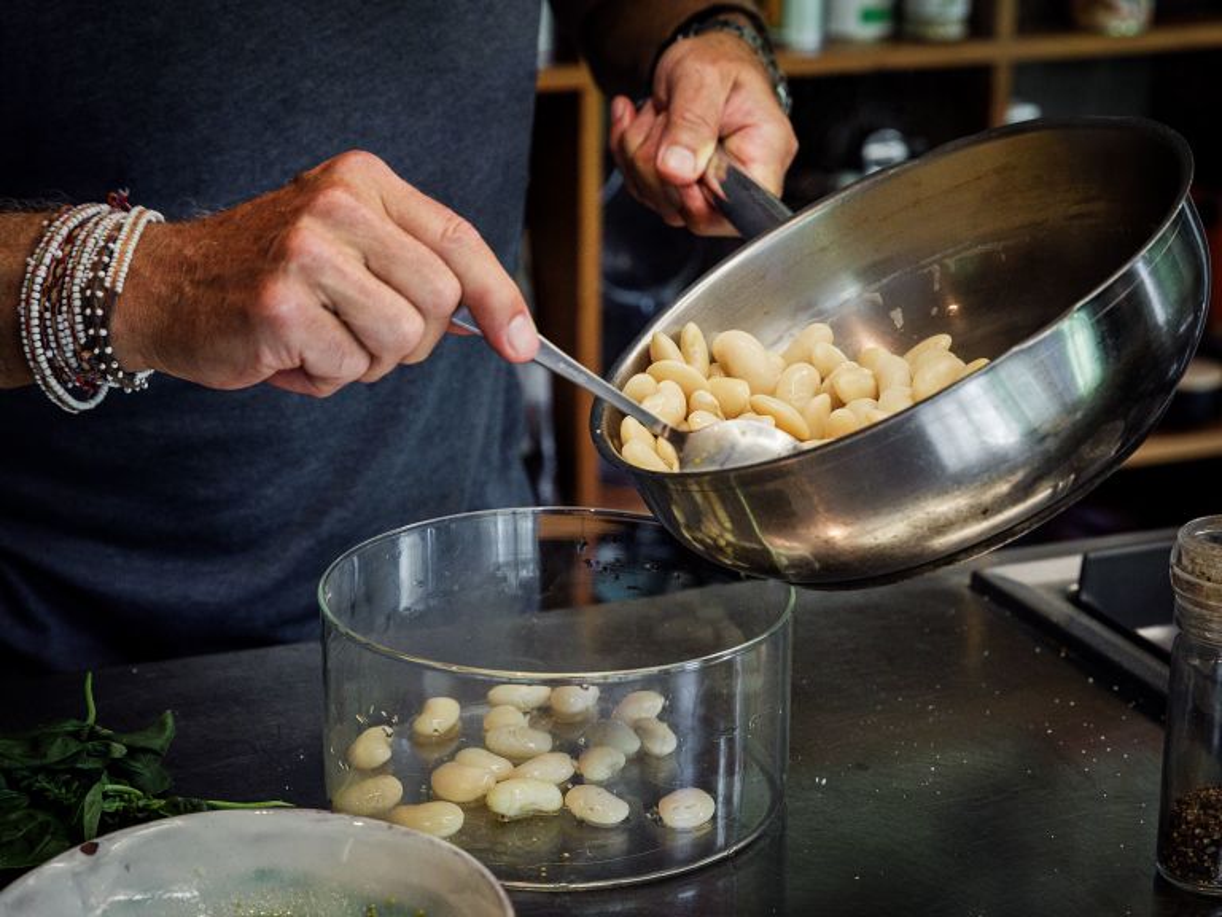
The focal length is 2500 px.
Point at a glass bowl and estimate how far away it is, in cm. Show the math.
Position in the image: (562, 640)
Edge pixels: (323, 615), (788, 742)
Span in pixels = √((788 − 323)² + (742 − 615)²) = 482 px
Physical span ≈ 18.5 cm
Depth = focal length × physical span ÷ span in pixels = 2500 × 18.5 ÷ 482 = 96.0 cm
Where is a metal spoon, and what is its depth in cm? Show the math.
Position in the image: (686, 443)
Edge pixels: (451, 319), (788, 452)
Span in pixels = √((788 − 451)² + (452 − 319)²) = 362 px
Physical span ≈ 13.1 cm
Depth = focal length × physical span ÷ span in pixels = 2500 × 13.1 ÷ 362 = 90.5 cm
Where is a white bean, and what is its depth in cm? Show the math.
Position in the image: (524, 798)
Edge pixels: (487, 799), (562, 796)
Span in pixels = √((562 − 487)² + (799 − 796)²) = 75 px
Physical span ≈ 2.7 cm
Depth = focal length × physical span ÷ span in pixels = 2500 × 2.7 ÷ 75 = 90.0 cm
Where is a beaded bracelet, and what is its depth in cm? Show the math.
Position in the image: (80, 301)
Edge pixels: (64, 409), (94, 204)
Span in pixels = √((94 − 64)² + (409 − 204)²) = 207 px
Physical span ≈ 7.9 cm
Depth = focal length × physical span ÷ span in pixels = 2500 × 7.9 ÷ 207 = 95.4 cm
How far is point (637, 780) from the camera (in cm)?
90.6
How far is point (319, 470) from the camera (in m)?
1.252
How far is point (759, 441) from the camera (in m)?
0.897
